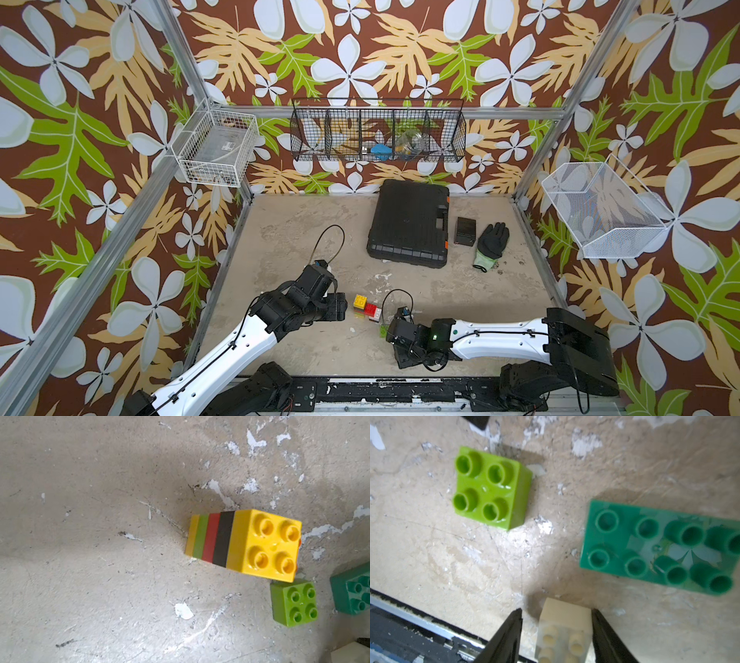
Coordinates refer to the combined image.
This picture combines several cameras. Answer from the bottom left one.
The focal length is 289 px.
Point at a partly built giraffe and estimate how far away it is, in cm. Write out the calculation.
Position in the image: (243, 547)
Opposite edges: (236, 571), (252, 509)
Size in the image = √((252 − 236)² + (571 − 509)²) = 64 px
True size ≈ 3.1 cm
Depth = focal length × true size ÷ size in the image = 289 × 3.1 ÷ 64 = 14.0 cm
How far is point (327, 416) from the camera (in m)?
0.283
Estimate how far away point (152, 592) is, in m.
0.231
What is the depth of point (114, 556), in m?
0.222
